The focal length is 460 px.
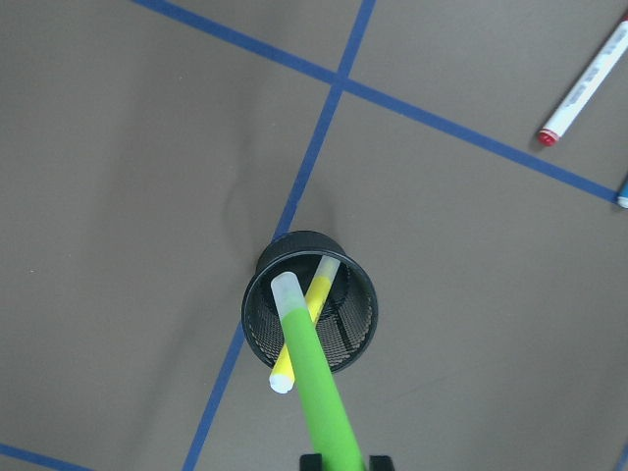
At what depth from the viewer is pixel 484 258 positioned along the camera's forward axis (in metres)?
0.40

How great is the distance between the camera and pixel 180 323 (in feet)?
1.28

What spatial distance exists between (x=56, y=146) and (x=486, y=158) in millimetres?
350

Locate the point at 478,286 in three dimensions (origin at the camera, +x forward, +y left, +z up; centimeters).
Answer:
(40.2, -14.5, -4.3)

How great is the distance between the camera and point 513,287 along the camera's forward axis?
40.4 cm

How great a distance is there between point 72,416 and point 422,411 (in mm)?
313

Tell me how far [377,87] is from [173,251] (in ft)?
0.70

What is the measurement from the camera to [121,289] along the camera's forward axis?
38.3 centimetres

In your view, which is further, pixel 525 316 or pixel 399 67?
pixel 525 316

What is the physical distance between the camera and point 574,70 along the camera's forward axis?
0.37 metres

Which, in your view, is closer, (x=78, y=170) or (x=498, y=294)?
(x=78, y=170)

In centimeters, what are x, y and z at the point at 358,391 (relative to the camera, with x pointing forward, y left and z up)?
(41.2, -4.0, -13.9)

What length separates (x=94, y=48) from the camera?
350 millimetres

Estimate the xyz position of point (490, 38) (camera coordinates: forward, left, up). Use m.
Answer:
(0.366, -0.142, 0.160)

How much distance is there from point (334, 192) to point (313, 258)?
0.189 ft

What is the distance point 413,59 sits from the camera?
1.199 ft

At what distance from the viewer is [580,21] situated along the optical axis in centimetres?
36.8

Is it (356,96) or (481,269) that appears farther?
(481,269)

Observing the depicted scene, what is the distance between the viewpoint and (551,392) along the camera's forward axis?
425 millimetres

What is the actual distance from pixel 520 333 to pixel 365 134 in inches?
8.94

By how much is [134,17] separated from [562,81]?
34.6cm
